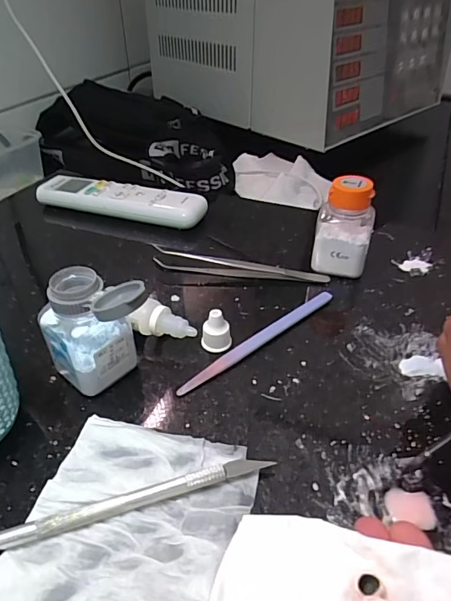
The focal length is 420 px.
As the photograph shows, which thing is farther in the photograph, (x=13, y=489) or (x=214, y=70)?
(x=214, y=70)

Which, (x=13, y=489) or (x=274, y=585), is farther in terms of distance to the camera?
(x=13, y=489)

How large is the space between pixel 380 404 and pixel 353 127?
0.459m

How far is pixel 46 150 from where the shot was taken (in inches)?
22.25

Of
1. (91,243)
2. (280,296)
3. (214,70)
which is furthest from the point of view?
(214,70)

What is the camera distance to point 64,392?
25.3 centimetres

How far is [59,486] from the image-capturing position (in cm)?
20.1

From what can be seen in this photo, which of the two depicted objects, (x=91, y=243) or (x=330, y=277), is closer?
(x=330, y=277)

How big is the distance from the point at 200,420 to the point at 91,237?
23.1cm

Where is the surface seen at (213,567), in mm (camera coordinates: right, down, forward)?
(-5, 113, 175)

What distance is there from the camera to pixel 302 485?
8.15 inches

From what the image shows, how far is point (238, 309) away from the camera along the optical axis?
12.38 inches

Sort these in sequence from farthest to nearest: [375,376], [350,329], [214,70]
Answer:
[214,70] > [350,329] > [375,376]

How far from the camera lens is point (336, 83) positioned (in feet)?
1.774

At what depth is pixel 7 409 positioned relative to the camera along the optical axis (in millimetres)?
216

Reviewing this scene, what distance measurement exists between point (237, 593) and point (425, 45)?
76.6cm

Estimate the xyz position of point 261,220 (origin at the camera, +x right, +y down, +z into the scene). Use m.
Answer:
(0.036, -0.080, 0.427)

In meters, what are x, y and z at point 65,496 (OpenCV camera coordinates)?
(-0.076, 0.094, 0.198)

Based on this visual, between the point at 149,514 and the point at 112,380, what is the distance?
86 mm

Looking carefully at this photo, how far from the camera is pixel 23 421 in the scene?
0.236 m

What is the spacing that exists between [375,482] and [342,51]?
0.511m

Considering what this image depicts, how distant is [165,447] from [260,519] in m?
0.073

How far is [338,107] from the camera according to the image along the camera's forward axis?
55.6cm
